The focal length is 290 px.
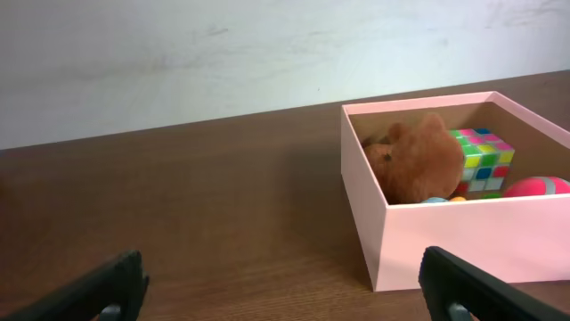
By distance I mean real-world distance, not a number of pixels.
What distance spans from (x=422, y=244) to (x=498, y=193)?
0.193m

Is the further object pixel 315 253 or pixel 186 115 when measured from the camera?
pixel 186 115

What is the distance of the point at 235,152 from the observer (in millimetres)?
485

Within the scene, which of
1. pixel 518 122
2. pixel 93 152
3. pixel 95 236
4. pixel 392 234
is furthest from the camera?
pixel 93 152

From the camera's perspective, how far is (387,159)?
1.022 ft

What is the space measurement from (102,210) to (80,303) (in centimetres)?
38.1

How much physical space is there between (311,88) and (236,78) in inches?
6.06

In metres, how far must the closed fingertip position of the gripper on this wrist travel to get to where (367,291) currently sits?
0.196

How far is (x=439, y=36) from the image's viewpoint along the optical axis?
0.578 meters

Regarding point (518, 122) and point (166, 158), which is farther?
point (166, 158)

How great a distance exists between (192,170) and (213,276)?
0.677ft

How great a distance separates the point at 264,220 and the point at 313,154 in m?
0.154

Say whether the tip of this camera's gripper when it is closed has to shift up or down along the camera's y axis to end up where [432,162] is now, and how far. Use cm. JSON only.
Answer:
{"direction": "up", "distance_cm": 3.2}

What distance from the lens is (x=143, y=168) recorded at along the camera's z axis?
471 millimetres

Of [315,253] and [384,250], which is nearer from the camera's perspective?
[384,250]

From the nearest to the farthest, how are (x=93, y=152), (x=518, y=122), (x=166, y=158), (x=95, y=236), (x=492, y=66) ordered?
1. (x=518, y=122)
2. (x=95, y=236)
3. (x=166, y=158)
4. (x=93, y=152)
5. (x=492, y=66)

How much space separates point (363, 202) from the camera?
0.893ft

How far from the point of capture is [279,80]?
584mm

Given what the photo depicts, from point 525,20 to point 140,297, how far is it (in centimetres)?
79.5

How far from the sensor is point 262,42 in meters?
0.541

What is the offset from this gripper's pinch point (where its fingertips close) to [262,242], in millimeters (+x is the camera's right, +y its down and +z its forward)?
(-25, 55, 221)

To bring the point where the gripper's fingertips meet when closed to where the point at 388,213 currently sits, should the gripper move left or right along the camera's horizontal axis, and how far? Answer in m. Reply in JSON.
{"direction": "right", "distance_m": 0.072}

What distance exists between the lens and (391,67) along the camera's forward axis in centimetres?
60.0

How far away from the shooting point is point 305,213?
0.348 m

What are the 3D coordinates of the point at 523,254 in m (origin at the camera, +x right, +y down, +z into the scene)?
(0.189, 0.074, 0.228)

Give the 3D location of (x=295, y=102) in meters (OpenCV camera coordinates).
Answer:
(0.019, -0.125, 0.612)

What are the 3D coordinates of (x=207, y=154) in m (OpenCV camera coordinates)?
(-0.133, -0.011, 0.488)
